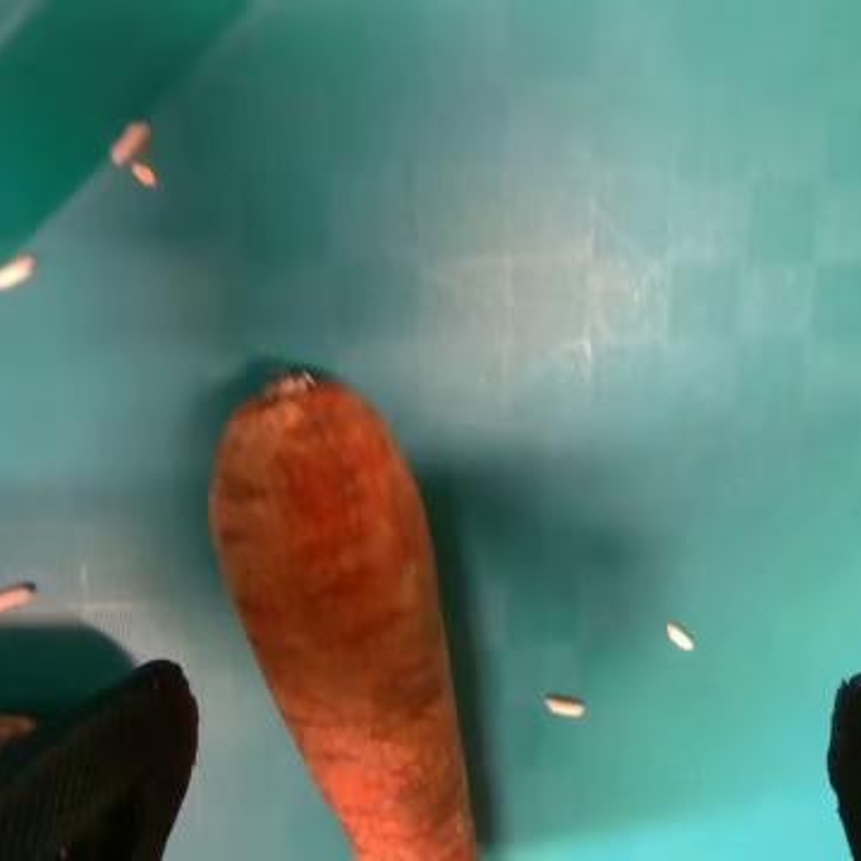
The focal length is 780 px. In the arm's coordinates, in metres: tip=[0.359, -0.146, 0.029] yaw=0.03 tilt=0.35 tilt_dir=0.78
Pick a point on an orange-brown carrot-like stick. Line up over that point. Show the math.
Orange-brown carrot-like stick: at (319, 529)
Where the gripper would land: (458, 595)
Offset right in the image ≈ -0.021 m
Offset up in the image ≈ 0.021 m
Image right, in the arm's axes = (cos(yaw), sin(yaw)) = (cos(0.03), sin(0.03)) = (1.000, 0.030)
Image up, in the arm's axes = (-sin(yaw), cos(yaw)) = (-0.030, 1.000)
Move = offset right × image right + offset up × image up = -0.021 × (1.000, 0.030) + 0.021 × (-0.030, 1.000) = (-0.022, 0.020) m
New position = tip + move = (0.359, -0.146) + (-0.022, 0.020) = (0.337, -0.126) m
Length of the move = √((-0.022)² + 0.020²) = 0.030 m
Lined up already (within 0.02 m)? 0.030 ≥ 0.02, so no
